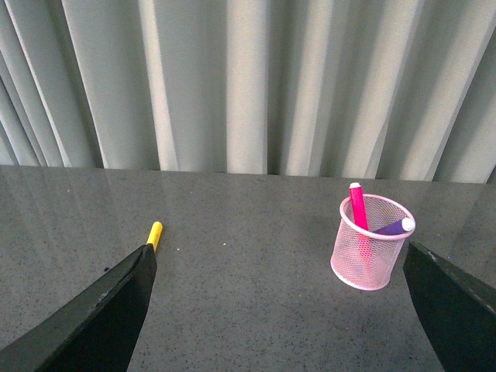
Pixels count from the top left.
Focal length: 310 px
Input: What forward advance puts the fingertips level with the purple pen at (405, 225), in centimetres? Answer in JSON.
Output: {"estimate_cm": 22.3}
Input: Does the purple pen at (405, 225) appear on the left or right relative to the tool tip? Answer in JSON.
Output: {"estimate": "right"}
